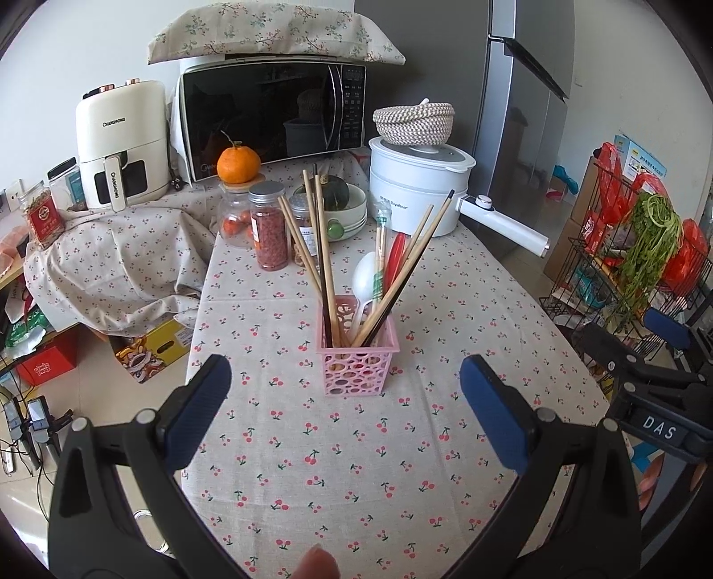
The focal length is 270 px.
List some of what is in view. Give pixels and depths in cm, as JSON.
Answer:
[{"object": "chopsticks", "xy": [328, 263], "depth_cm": 25.8}, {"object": "pink basket", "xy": [357, 356], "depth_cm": 25.2}]

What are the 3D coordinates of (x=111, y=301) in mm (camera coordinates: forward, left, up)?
(470, 548, -49)

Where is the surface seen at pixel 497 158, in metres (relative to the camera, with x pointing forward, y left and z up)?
(0.555, -0.380, 0.303)

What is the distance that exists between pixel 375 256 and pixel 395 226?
31.2 centimetres

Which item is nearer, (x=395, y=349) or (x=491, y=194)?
(x=395, y=349)

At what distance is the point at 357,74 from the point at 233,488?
81.6cm

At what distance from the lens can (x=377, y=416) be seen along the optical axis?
0.285 m

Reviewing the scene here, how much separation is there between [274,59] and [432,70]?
0.434 metres

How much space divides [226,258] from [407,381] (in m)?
0.388

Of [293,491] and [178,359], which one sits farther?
[178,359]

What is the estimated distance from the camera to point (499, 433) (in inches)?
2.73

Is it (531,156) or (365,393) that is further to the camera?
(531,156)

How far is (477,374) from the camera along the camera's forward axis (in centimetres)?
9.2

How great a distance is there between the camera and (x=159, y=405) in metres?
0.538

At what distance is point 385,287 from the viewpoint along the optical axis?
278mm

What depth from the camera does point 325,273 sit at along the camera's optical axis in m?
0.261

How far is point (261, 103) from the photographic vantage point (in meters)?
0.475

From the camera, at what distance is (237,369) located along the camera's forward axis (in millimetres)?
322
